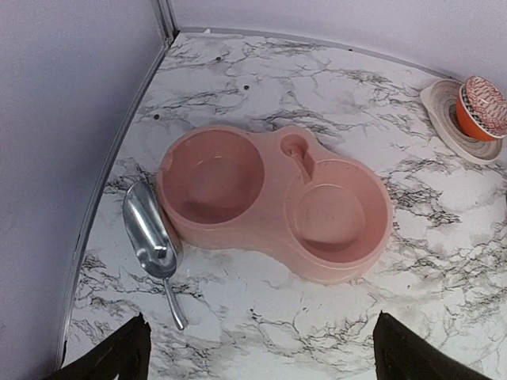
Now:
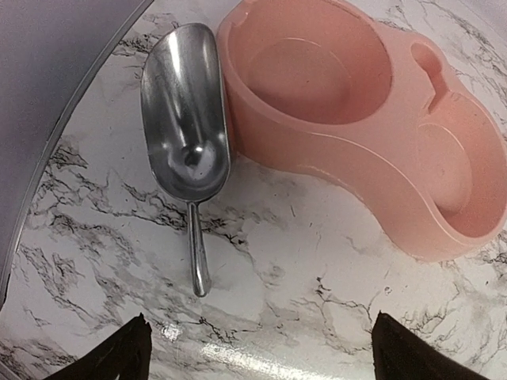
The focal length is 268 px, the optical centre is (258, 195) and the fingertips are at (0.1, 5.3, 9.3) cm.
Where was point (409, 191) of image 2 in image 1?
[286, 246]
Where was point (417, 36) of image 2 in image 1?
[287, 129]
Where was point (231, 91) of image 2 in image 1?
[168, 215]
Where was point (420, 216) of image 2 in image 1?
[300, 259]
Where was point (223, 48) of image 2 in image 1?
[160, 190]
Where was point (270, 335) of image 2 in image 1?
[229, 349]
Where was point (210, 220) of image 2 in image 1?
[180, 286]
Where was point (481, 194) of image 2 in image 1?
[371, 220]
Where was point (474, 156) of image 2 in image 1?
[360, 196]
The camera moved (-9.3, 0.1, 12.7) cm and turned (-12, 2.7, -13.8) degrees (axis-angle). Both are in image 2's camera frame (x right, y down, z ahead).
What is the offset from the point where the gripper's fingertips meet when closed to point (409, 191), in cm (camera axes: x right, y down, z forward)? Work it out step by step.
Match in image 1: (286, 246)
Lens distortion: too large to triangulate
Depth ≈ 16.0 cm
Right of the camera ≈ 10.2 cm
Down from the camera ≈ -0.2 cm
Offset = (right, down, depth) − fingertips = (10.2, -0.2, 16.0) − (0.1, 5.3, 9.3) = (10.1, -5.5, 6.7) cm
Would closing now pinch that exact spot? no
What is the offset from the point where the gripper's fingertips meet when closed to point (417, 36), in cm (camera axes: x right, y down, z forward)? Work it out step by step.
Match in image 1: (287, 129)
Lens distortion: too large to triangulate
Depth ≈ 17.8 cm
Right of the camera ≈ 14.0 cm
Down from the camera ≈ -13.9 cm
Offset = (right, down, depth) − fingertips = (14.0, -13.9, 17.8) − (0.1, 5.3, 9.3) = (13.9, -19.2, 8.5) cm
Would closing now pinch that exact spot? no
